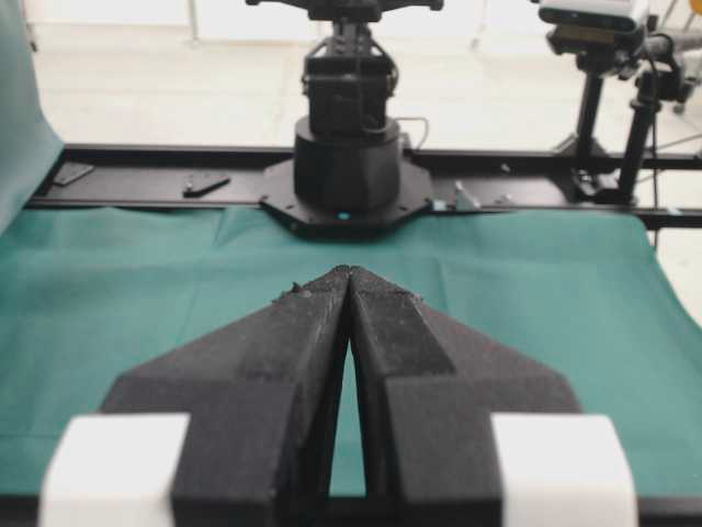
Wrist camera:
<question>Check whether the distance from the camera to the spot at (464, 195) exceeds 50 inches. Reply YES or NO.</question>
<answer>NO</answer>
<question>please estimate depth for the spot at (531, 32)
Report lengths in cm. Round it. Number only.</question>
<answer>352</answer>
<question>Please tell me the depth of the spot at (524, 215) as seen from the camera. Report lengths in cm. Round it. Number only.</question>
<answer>69</answer>
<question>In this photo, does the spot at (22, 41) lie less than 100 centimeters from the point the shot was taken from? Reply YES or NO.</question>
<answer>YES</answer>
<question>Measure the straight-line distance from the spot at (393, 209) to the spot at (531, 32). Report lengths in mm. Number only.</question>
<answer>3189</answer>
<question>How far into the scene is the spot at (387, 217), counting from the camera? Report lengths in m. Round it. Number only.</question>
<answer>0.66</answer>
